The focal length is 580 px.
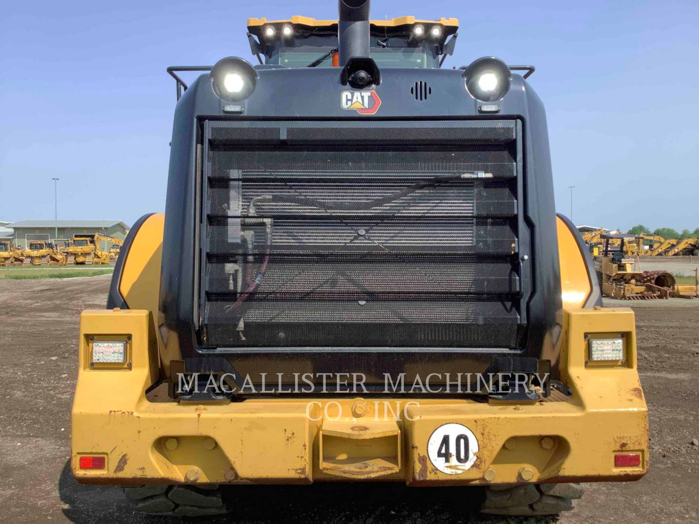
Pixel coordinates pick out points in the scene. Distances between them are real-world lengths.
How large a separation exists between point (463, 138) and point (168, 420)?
6.36 feet

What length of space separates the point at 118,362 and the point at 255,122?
4.45 ft

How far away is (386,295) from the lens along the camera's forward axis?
113 inches

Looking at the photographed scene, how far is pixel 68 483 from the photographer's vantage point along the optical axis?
4109mm

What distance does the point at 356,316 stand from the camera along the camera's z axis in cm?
287

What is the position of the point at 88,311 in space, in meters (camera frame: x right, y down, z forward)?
(-1.33, 0.25, 2.95)

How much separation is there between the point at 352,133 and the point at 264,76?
0.52 meters

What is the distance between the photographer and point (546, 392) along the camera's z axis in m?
2.91

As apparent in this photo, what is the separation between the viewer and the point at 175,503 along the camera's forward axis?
3.19 m

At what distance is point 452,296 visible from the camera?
2.88 meters

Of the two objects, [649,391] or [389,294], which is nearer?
[389,294]

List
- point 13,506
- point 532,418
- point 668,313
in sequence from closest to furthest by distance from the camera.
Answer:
point 532,418 → point 13,506 → point 668,313

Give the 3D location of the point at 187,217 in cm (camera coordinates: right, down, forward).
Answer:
(-79, -22, 282)

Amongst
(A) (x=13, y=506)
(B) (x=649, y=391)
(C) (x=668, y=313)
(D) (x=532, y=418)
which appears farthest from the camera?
(C) (x=668, y=313)

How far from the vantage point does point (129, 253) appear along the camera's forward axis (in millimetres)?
3562

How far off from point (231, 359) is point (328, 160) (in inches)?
43.4

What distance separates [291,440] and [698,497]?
2893 mm

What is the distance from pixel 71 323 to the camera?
1291cm

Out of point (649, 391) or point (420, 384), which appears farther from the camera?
point (649, 391)

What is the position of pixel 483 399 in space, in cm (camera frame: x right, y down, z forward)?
(68, 69, 293)

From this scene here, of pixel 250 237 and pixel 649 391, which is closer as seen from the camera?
pixel 250 237

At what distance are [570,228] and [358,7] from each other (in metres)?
1.82

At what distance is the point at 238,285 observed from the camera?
2887 millimetres
